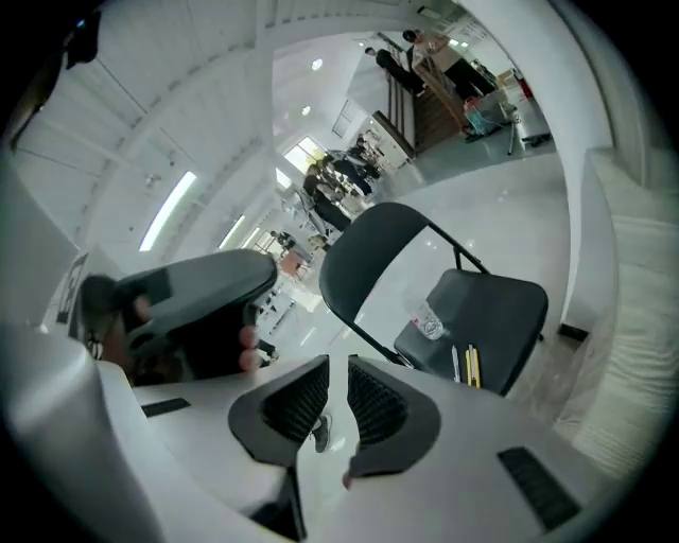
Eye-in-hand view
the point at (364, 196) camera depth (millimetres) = 3537
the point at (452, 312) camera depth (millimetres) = 455
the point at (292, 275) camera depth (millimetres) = 4199
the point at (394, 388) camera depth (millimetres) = 62
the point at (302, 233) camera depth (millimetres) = 4145
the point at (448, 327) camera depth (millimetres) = 436
